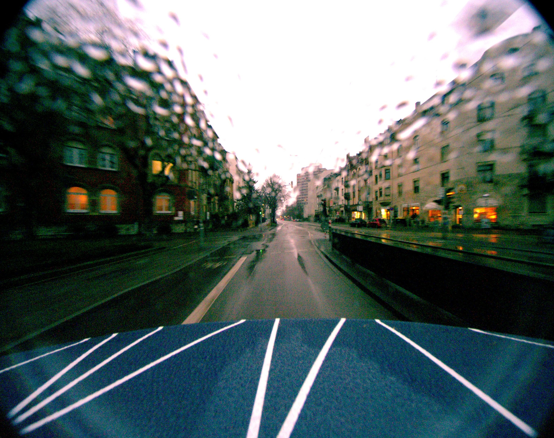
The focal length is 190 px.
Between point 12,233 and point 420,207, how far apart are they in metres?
43.6

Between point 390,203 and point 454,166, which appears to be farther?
point 390,203

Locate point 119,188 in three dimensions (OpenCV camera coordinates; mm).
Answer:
(-15068, -3138, 18503)

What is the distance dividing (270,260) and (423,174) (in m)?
31.2

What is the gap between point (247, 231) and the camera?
24.1 metres

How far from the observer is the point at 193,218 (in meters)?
23.4

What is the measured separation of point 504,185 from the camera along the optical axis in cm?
2081

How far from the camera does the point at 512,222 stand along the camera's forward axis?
2050cm

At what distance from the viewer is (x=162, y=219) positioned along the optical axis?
20.3 m

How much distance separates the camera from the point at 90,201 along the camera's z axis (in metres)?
17.3

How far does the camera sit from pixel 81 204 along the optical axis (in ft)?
56.1

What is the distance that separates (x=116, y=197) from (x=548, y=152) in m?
42.3

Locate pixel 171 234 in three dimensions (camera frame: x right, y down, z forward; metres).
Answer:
(-10.91, 1.34, 20.01)

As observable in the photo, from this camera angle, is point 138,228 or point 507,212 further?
point 507,212

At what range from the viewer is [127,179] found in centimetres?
1883

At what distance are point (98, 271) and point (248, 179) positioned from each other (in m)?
34.1

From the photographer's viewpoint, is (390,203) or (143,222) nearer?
(143,222)

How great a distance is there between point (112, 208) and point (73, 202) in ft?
8.56

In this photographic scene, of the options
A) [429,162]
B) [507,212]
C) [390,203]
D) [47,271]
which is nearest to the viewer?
[47,271]

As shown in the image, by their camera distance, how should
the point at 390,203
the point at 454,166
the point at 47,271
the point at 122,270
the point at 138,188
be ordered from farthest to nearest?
the point at 390,203 > the point at 454,166 > the point at 138,188 > the point at 122,270 > the point at 47,271

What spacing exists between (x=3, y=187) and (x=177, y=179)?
37.7 feet

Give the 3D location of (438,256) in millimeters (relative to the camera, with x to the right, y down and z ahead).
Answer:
(6496, 1422, 7880)

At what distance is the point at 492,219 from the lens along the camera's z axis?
908 inches
